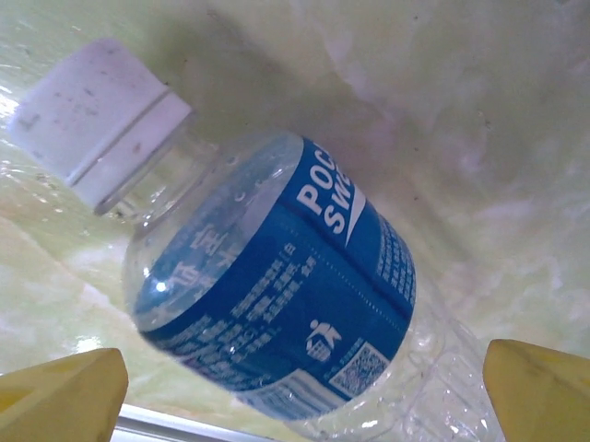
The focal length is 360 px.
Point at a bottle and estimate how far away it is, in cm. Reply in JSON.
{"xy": [267, 276], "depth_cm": 6.6}
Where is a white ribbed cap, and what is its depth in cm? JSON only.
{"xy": [99, 115], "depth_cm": 6.6}
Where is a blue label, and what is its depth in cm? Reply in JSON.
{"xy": [301, 324], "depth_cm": 7.0}
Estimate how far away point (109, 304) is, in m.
0.135
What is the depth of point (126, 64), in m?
0.069
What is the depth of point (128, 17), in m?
0.094
